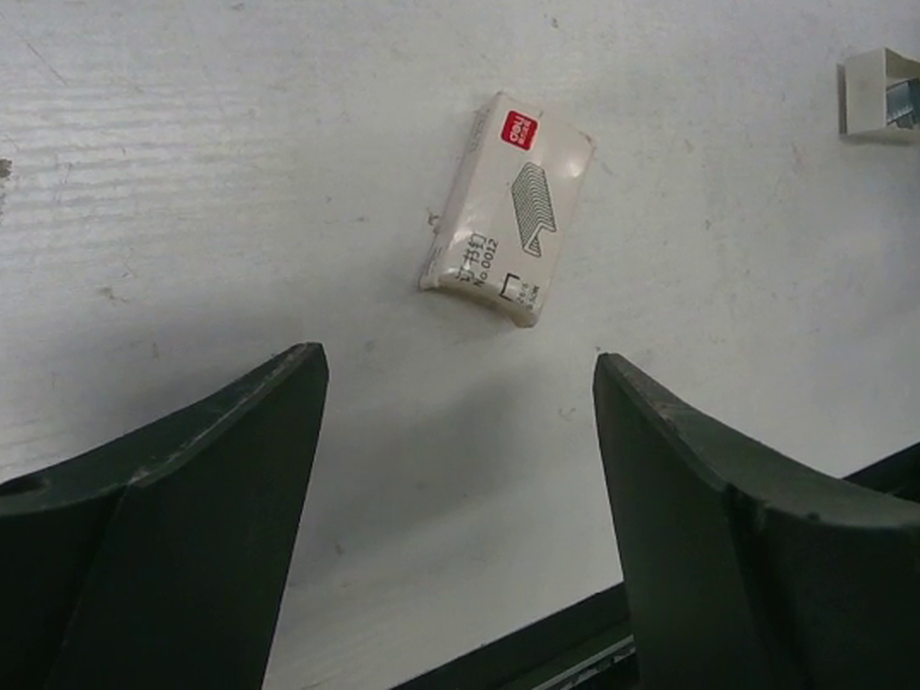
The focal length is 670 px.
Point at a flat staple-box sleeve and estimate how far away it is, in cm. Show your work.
Location: (509, 207)
Opposite edges: (474, 299), (543, 109)
Apparent span = √((543 − 474)² + (299 − 109)²) = 202 px
Real span ≈ 5.2 cm
Distance = focal length × real span ÷ apparent span = 670 × 5.2 ÷ 202 = 17.2 cm
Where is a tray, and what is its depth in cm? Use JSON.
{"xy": [873, 93], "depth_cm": 25.2}
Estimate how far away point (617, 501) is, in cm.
12.3
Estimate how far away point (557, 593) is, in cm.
19.9
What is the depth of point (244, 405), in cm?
10.6
